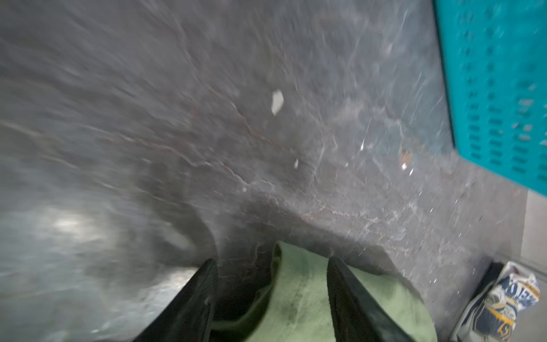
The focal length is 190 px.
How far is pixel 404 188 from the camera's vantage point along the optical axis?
17.0 cm

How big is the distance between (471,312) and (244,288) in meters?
0.54

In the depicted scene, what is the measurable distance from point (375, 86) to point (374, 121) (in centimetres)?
2.1

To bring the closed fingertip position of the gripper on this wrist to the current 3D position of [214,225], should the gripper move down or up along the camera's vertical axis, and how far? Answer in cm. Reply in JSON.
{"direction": "up", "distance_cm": 2.2}

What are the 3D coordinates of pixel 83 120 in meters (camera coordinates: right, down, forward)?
(-0.065, -0.014, 0.066)

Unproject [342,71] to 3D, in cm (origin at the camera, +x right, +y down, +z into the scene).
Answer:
(4.0, -4.9, 10.9)

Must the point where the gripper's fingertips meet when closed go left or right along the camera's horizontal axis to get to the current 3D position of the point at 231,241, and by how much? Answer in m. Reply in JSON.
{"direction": "left", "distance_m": 0.022}

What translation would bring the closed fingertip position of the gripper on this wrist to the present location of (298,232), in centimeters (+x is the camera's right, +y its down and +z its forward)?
(1.7, -0.9, 3.0)

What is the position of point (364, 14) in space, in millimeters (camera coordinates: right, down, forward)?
(51, -78, 107)

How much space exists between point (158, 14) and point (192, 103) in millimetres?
30

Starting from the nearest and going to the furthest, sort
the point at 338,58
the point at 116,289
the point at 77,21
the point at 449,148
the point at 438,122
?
the point at 77,21 < the point at 116,289 < the point at 338,58 < the point at 438,122 < the point at 449,148

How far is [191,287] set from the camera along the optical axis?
7.2 cm

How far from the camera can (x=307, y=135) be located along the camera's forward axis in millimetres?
109

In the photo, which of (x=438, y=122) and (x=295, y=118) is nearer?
(x=295, y=118)

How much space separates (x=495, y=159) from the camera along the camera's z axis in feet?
0.52

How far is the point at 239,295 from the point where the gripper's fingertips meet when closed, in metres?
0.04

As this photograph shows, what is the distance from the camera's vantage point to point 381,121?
13.5 centimetres

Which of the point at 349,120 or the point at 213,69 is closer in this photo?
the point at 213,69

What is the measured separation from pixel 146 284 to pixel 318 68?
0.13m

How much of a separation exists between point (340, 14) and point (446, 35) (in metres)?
0.09

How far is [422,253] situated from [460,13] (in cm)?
22.1

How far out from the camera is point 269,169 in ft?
0.34

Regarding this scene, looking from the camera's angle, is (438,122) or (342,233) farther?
(438,122)

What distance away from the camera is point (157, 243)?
8.7 centimetres

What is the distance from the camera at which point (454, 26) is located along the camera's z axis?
124 mm

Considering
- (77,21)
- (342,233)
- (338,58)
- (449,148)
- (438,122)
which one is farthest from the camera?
(449,148)

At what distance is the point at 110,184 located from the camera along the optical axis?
0.241ft
